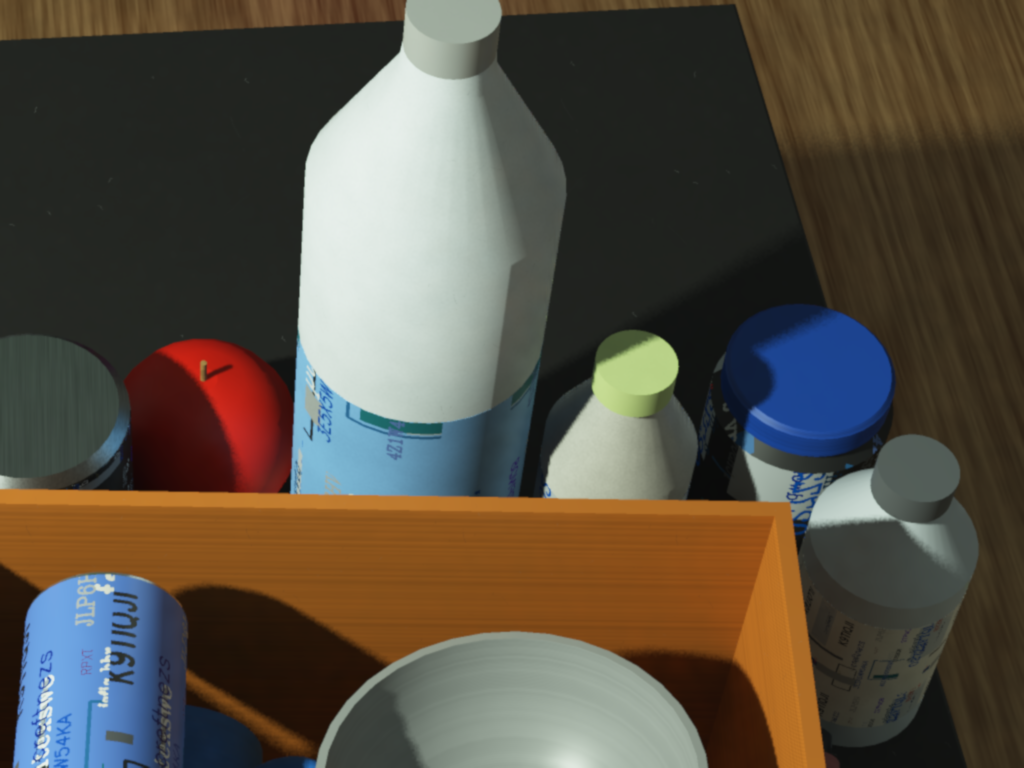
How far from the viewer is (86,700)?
0.828m

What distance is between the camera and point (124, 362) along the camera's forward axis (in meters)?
1.128

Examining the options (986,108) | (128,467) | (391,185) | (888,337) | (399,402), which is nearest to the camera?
(391,185)

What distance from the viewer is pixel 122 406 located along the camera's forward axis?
38.48 inches

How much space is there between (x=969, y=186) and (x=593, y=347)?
105.0 cm

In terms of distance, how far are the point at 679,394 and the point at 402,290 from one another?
11.59 inches

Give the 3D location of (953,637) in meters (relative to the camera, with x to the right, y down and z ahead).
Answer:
(0.310, 0.178, 1.870)

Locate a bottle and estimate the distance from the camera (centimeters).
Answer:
(426, 272), 86.6 centimeters

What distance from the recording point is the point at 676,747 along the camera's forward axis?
34.25 inches

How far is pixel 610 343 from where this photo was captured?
96.3 cm

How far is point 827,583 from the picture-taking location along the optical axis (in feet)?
3.203

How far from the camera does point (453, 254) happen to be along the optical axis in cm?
86.4

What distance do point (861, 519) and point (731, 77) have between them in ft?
1.183

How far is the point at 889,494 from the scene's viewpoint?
0.947m

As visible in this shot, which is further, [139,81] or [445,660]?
[139,81]

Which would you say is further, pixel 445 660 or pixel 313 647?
pixel 313 647

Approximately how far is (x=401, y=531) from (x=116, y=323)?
0.289 metres

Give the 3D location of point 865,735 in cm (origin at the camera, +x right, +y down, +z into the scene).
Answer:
(13.8, 13.7, 103.7)
